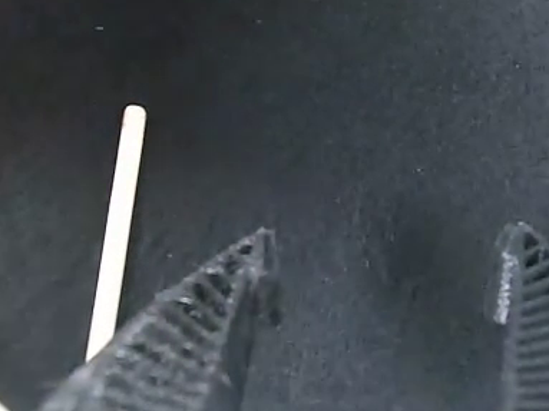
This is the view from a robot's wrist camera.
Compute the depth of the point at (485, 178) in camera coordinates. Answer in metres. 0.170 m
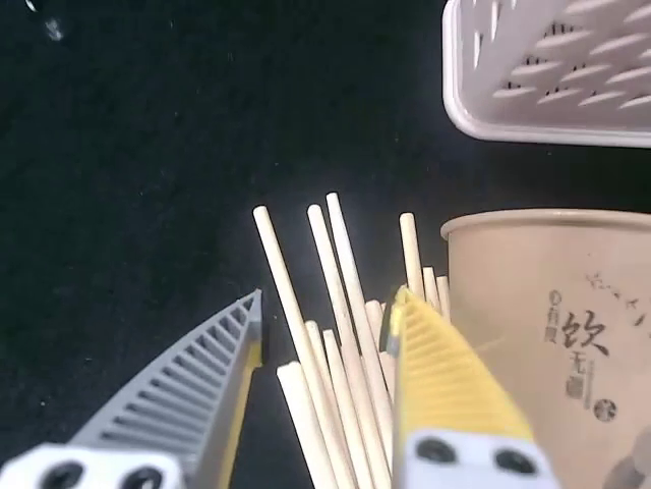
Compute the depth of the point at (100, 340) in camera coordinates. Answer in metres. 0.172 m
